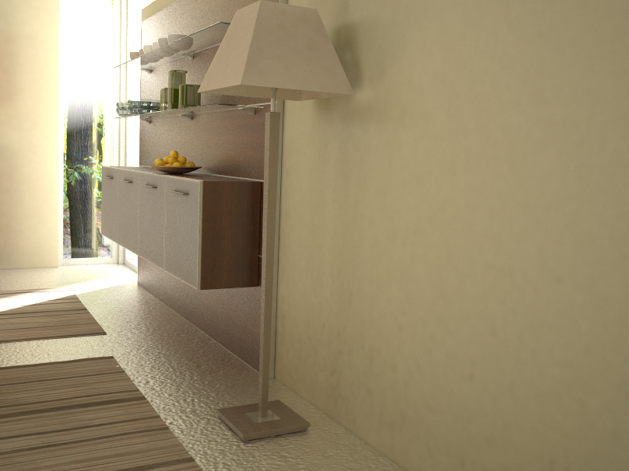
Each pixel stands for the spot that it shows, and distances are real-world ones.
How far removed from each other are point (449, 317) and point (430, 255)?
23 cm

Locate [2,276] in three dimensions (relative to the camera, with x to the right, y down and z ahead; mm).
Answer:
(-2796, 366, 6223)

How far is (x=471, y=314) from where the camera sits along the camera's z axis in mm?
2296

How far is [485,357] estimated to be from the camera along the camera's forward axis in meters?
2.24

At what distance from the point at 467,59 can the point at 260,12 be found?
34.1 inches

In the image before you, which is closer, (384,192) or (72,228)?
(384,192)

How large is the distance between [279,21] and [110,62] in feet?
15.4

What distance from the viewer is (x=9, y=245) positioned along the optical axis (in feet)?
21.5

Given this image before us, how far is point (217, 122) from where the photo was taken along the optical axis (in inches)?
168

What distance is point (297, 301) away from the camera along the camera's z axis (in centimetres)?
342

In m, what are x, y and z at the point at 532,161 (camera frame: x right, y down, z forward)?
(0.65, -0.22, 2.04)

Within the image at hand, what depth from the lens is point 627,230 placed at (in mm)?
1762

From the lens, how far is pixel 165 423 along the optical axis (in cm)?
301

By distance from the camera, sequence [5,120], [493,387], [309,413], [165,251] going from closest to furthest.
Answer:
1. [493,387]
2. [309,413]
3. [165,251]
4. [5,120]

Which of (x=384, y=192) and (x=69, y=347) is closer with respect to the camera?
(x=384, y=192)

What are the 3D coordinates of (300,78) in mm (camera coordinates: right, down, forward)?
(-53, -617, 2692)

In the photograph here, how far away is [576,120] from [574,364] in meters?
0.68

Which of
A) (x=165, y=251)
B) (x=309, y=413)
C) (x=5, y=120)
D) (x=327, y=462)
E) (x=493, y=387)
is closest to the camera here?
(x=493, y=387)

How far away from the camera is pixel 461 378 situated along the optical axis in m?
2.35

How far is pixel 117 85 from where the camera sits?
693cm

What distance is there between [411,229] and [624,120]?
97 centimetres

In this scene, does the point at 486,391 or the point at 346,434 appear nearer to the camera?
the point at 486,391

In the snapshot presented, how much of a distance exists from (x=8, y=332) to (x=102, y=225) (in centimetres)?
150
